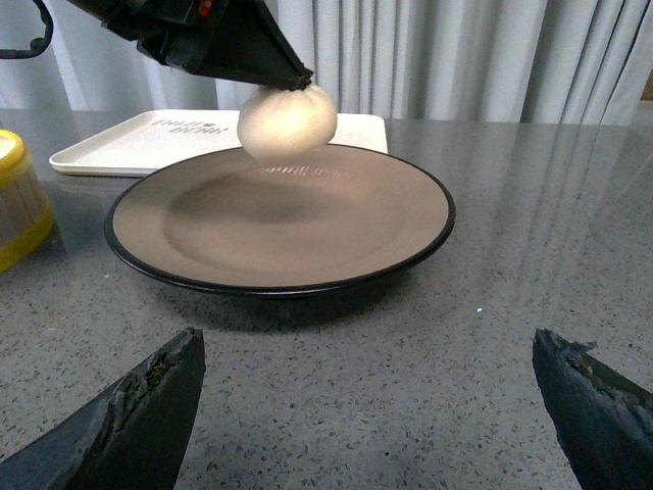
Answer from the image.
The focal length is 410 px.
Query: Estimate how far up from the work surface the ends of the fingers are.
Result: about 8.8 cm
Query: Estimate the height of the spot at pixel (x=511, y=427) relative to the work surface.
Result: about 0.0 cm
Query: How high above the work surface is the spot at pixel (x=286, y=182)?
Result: about 2.9 cm
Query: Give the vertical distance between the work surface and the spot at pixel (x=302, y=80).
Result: about 12.2 cm
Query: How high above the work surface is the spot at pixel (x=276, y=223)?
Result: about 1.8 cm
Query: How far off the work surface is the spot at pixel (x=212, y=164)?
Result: about 4.6 cm
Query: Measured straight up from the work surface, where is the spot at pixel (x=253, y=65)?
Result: about 13.3 cm
